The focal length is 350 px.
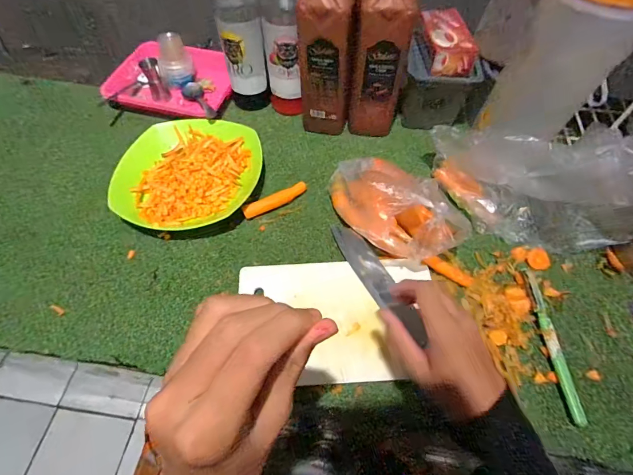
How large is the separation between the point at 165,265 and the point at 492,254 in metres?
0.441

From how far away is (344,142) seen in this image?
1.949 ft

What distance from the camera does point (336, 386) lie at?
1.271ft

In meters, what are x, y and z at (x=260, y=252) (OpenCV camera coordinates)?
(-0.077, 0.020, 0.479)

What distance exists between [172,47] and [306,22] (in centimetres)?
30.7

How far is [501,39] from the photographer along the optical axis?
1.697ft

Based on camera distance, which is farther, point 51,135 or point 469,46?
point 51,135

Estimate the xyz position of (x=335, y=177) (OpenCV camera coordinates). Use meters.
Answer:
(0.028, -0.089, 0.518)

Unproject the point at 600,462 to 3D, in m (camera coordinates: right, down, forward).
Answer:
(0.287, 0.228, 0.365)

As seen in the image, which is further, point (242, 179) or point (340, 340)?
point (242, 179)

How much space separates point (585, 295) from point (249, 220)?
453 millimetres

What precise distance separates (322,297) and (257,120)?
0.368m

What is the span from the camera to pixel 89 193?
0.536 meters

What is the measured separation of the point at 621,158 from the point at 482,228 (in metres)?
0.180

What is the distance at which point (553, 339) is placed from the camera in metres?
0.409

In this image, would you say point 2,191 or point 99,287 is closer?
point 99,287

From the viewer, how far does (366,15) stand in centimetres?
43.7

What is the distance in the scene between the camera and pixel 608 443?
1.226 ft

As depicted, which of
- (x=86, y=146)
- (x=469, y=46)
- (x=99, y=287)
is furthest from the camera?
(x=86, y=146)

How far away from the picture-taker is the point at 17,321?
42.1 cm

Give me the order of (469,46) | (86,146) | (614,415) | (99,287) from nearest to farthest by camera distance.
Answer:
(614,415) → (99,287) → (469,46) → (86,146)

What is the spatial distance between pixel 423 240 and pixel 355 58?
28.2 cm

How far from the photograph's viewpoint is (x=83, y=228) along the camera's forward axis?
0.503 meters
